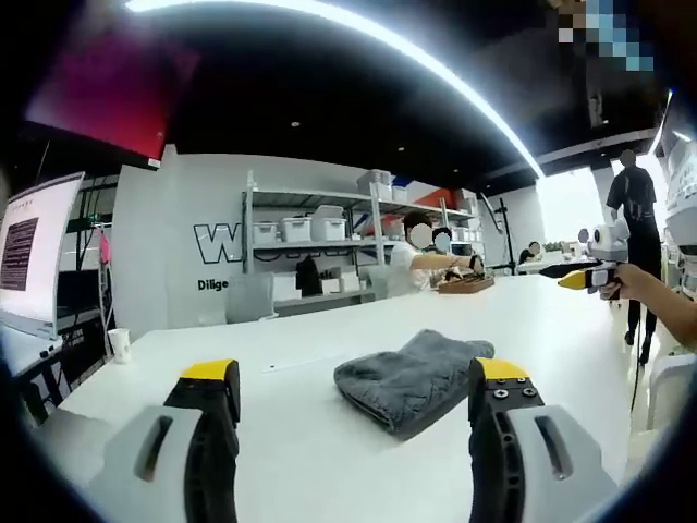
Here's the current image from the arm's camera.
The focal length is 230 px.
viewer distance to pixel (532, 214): 4.54 meters
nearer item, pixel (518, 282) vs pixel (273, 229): Pixel (518, 282)
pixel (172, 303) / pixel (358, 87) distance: 3.47 meters
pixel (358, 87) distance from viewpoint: 2.15 meters
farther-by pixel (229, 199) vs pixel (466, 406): 2.52 meters
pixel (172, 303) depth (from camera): 2.21 meters
